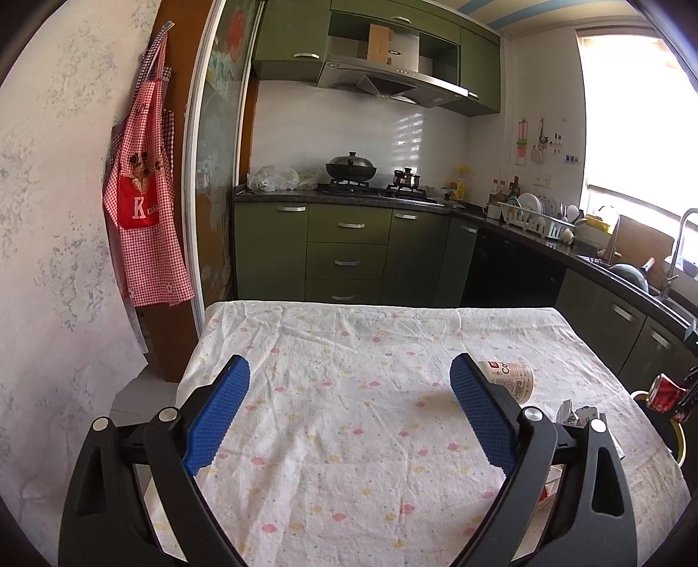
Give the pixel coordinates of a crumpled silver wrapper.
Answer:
(578,415)

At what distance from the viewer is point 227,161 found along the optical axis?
1148 mm

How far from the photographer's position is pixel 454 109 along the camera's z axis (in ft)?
5.487

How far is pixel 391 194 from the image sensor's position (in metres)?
1.599

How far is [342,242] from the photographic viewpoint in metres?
1.471

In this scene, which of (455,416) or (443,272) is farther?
(443,272)

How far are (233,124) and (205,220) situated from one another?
66.9cm

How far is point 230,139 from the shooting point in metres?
1.143

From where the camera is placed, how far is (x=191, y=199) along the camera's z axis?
0.686 metres

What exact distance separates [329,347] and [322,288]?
1.247 meters

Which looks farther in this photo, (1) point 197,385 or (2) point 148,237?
(2) point 148,237

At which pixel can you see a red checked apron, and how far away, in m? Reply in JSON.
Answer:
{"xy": [146, 210], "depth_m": 0.645}

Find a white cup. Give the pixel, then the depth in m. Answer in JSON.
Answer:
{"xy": [513, 377], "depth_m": 0.221}

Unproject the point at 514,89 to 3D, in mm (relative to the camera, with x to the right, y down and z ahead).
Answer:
(1257, -1480, 1284)

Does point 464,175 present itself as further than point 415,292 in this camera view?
Yes

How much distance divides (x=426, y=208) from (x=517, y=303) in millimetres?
762

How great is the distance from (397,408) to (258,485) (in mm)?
148

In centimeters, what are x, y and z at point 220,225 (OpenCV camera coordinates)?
(-58.8, -29.0, 113.2)

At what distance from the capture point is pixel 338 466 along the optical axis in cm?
17.5

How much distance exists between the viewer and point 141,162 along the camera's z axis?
1.942 feet
